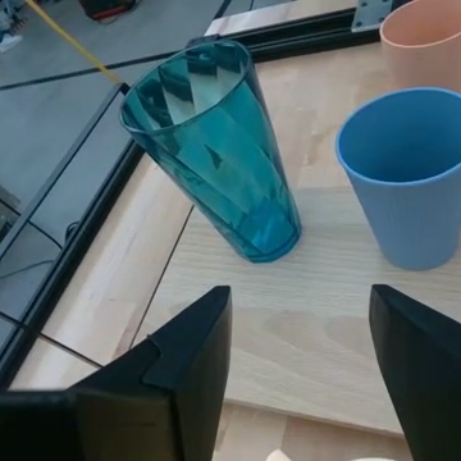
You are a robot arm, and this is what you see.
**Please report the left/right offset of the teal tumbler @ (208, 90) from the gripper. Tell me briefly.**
Should be 5.1 cm left.

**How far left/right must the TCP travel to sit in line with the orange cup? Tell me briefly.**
Best guess: 13.6 cm right.

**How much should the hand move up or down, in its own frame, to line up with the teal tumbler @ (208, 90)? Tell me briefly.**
You'd move 5.2 cm up.

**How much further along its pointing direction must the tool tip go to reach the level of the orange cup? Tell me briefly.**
Approximately 31.0 cm.

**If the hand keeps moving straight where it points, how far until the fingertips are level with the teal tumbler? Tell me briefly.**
21.2 cm in the pointing direction.

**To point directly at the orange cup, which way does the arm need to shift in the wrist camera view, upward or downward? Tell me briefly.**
In the picture, up.

